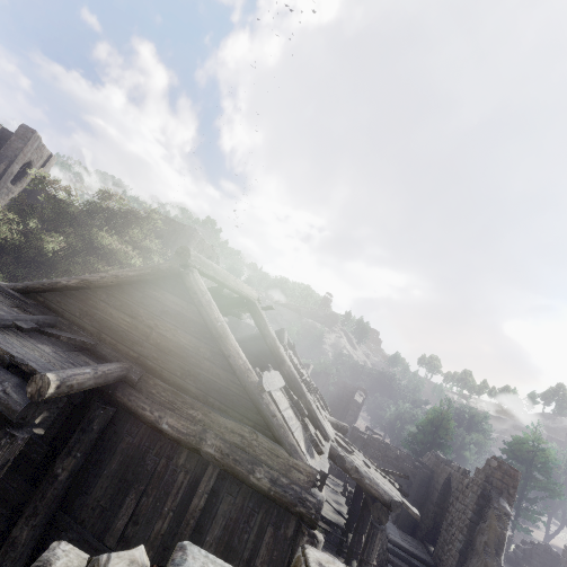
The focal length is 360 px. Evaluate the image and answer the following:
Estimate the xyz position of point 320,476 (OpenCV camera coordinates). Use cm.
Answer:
(72, 383, 750)

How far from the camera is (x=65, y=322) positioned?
332 inches

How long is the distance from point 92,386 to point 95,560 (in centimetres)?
469

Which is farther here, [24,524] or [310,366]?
[310,366]

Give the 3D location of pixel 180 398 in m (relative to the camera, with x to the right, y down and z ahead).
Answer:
(-2.18, 2.41, 7.67)

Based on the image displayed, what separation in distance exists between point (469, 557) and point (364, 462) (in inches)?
348

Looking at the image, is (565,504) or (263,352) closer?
(263,352)

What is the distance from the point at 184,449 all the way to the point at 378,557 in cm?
1942

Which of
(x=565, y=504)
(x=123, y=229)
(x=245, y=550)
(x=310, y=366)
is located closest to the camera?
(x=245, y=550)

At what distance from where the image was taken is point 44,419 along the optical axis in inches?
510

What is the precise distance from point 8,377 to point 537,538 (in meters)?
71.6

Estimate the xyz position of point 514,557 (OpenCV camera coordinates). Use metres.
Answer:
(16.88, 20.04, 28.54)

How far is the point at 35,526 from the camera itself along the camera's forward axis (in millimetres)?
6814

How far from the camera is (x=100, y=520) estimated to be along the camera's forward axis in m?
7.02

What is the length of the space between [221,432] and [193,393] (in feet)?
3.28

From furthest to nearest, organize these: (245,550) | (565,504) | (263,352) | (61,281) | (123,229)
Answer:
(565,504), (123,229), (263,352), (61,281), (245,550)

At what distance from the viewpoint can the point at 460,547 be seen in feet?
55.9

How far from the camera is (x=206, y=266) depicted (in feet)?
28.9

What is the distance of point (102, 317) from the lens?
8.40 metres

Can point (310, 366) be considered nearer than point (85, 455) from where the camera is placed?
No

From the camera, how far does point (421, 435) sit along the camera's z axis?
3597 cm

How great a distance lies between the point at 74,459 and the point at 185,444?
2188 millimetres

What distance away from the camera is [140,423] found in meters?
7.58
